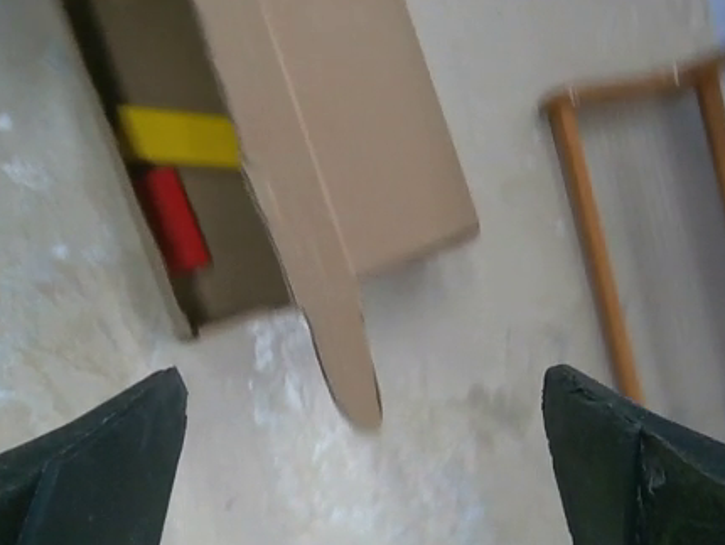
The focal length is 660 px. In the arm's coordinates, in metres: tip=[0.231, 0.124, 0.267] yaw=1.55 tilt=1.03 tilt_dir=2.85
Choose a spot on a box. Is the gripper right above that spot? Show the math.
Box: at (294, 2)
Going straight down, the gripper lands at: (179, 369)
Gap right in the image ≈ 0.046 m
Gap up in the image ≈ 0.198 m
Image right, in the arm's axes = (cos(yaw), sin(yaw)) = (cos(1.55), sin(1.55)) = (0.021, 1.000)
Image up, in the arm's axes = (-sin(yaw), cos(yaw)) = (-1.000, 0.021)
Move = gap right × image right + gap up × image up = 0.046 × (0.021, 1.000) + 0.198 × (-1.000, 0.021) = (-0.197, 0.050) m
Goal = tip + move = (0.231, 0.124) + (-0.197, 0.050) = (0.034, 0.174) m
Length of the move = √((-0.197)² + 0.050²) = 0.203 m
Lined up (within 0.02 m)? 0.203 ≥ 0.02, so no
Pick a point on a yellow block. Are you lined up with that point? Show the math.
Yellow block: at (164, 137)
Going straight down, the gripper lands at: (179, 369)
Gap right in the image ≈ -0.014 m
Gap up in the image ≈ 0.133 m
Image right, in the arm's axes = (cos(yaw), sin(yaw)) = (cos(1.55), sin(1.55)) = (0.021, 1.000)
Image up, in the arm's axes = (-sin(yaw), cos(yaw)) = (-1.000, 0.021)
Move = gap right × image right + gap up × image up = -0.014 × (0.021, 1.000) + 0.133 × (-1.000, 0.021) = (-0.133, -0.011) m
Goal = tip + move = (0.231, 0.124) + (-0.133, -0.011) = (0.098, 0.113) m
Length of the move = √((-0.133)² + (-0.011)²) = 0.133 m
Lined up (within 0.02 m)? 0.133 ≥ 0.02, so no
